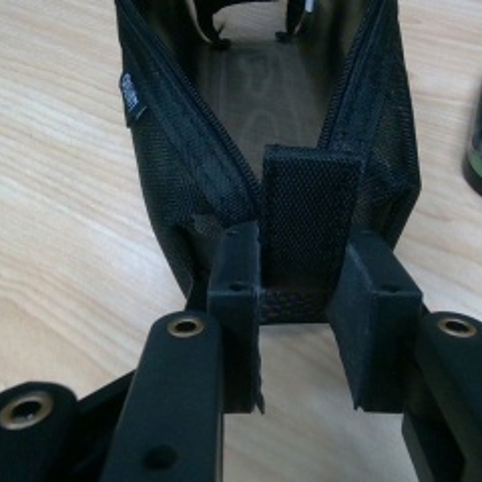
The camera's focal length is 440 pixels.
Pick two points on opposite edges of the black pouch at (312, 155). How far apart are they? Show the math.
Real size ≈ 6.8 cm
Opposite edges: (139, 165), (414, 150)
Size in the image = √((414 − 139)² + (165 − 150)²) = 275 px
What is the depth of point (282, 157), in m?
0.083
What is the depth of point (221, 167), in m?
0.097
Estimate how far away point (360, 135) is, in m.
0.100
